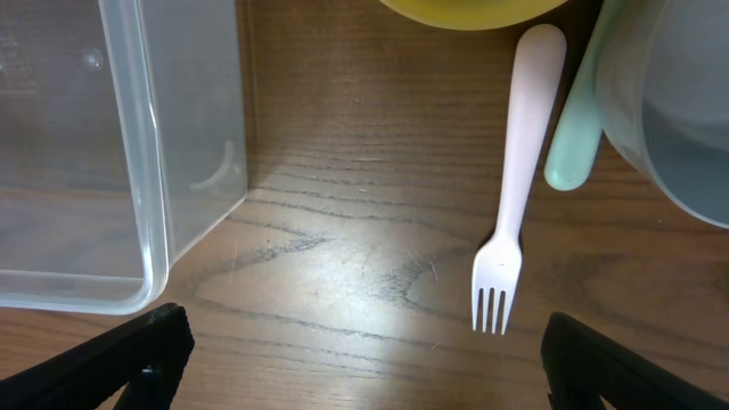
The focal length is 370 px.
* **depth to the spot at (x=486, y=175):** 19.4 centimetres
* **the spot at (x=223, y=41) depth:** 19.1 centimetres
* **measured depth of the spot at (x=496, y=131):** 18.7 centimetres
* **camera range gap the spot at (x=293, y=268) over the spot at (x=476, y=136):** 3.9 centimetres
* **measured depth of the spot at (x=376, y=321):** 23.1 centimetres
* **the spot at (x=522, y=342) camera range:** 22.1 centimetres
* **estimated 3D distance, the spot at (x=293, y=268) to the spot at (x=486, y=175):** 12.6 centimetres
